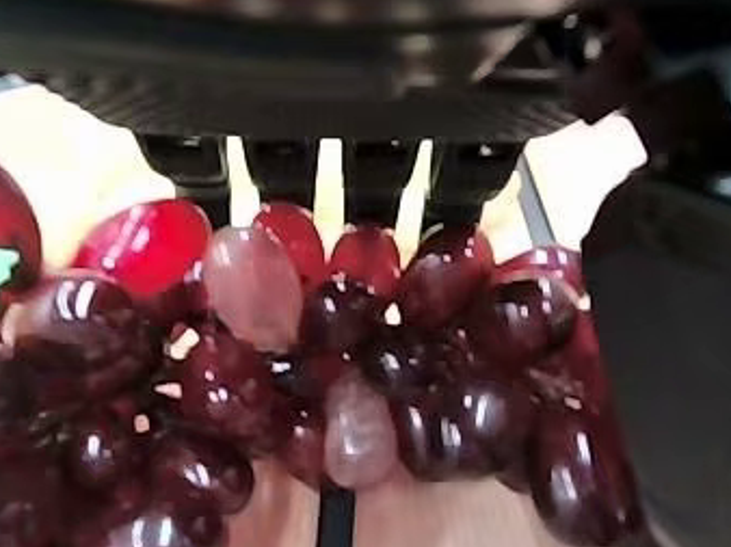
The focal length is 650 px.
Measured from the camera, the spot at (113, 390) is 4.5 in away.
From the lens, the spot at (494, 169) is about 4.6 in away.
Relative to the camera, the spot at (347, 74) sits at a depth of 2.4 in.
